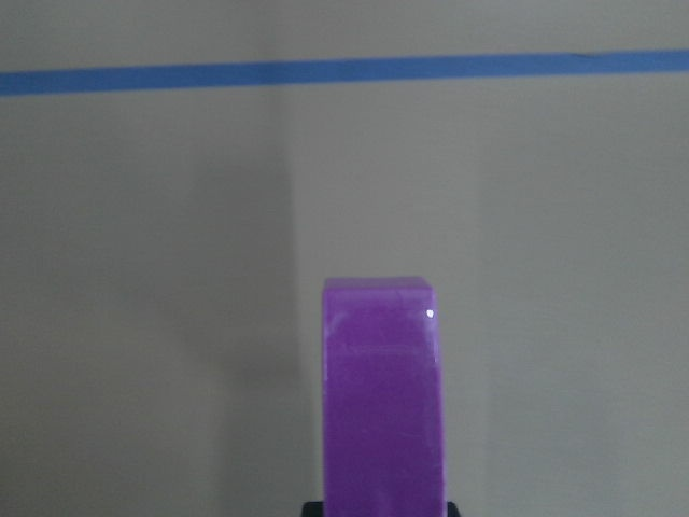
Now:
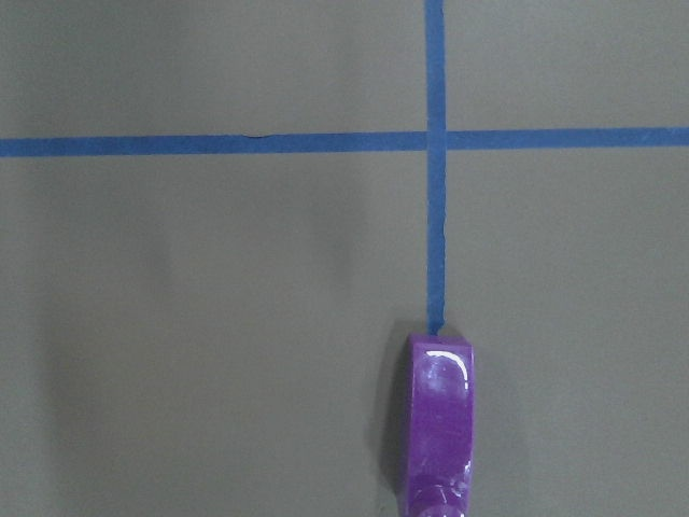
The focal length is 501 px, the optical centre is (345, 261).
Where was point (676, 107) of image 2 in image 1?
out of view
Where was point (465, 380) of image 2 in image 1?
moved
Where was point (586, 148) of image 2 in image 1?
out of view
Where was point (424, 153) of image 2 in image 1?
out of view
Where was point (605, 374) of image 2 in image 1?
out of view
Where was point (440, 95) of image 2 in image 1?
out of view
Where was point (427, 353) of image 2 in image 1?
moved
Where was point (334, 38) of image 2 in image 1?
out of view
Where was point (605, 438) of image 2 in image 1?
out of view
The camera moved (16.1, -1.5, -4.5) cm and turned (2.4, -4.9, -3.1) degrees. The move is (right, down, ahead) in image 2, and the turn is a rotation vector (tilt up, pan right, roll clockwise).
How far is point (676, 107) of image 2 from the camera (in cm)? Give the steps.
In image 1: out of view, so can't triangulate
Estimated depth ~ 26.3 cm
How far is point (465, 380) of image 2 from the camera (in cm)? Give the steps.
In image 1: it moved, so can't triangulate
Estimated depth ~ 24.9 cm
